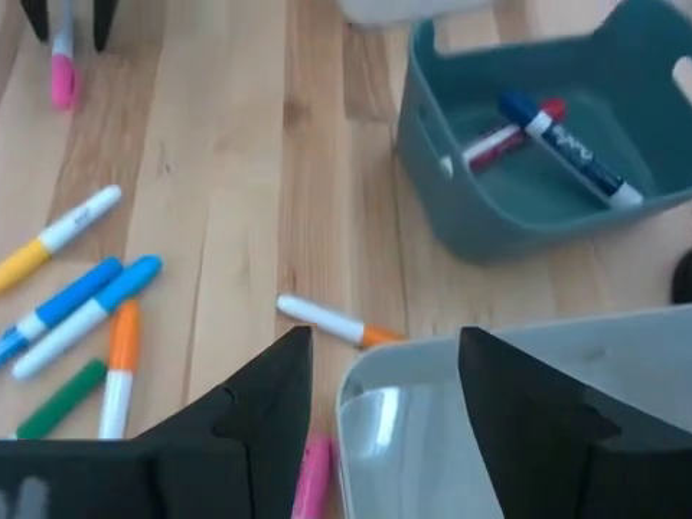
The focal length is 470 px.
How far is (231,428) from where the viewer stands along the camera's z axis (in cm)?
6.1

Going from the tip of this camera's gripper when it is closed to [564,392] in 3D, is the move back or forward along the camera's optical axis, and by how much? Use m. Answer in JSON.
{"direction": "back", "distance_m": 0.037}

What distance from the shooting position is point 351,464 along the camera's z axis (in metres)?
0.239

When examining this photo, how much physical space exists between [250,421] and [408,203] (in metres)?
0.258

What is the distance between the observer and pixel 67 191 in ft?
0.900

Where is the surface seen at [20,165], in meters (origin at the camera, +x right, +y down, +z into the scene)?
(-0.195, -0.057, 0.276)

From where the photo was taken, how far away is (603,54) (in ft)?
1.111

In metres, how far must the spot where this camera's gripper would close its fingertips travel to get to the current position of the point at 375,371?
0.112

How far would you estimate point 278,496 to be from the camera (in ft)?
0.245

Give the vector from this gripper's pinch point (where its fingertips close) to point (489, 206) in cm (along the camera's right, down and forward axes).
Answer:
(5.9, -4.4, 11.6)

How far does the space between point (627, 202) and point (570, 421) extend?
295 mm

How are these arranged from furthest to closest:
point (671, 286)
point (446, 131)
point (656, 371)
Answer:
point (671, 286)
point (656, 371)
point (446, 131)

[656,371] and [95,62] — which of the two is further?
[95,62]

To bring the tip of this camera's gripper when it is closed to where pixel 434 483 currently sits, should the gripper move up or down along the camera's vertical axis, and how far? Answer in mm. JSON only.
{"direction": "down", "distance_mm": 98}

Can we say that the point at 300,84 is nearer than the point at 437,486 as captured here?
No

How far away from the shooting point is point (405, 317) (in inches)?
10.87

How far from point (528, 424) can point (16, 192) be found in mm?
303

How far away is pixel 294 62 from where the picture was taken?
342 millimetres

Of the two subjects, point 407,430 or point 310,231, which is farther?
point 310,231

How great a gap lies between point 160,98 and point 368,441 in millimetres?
253

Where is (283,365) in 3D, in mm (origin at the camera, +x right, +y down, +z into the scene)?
(-11, 19, 82)

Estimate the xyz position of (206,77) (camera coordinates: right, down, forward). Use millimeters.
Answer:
(-97, -127, 324)

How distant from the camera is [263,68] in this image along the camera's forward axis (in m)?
0.335

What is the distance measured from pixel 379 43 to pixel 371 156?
0.107m

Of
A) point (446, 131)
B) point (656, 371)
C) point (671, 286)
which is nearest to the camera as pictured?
point (446, 131)

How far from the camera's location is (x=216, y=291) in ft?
0.869

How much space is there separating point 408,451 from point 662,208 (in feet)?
0.645
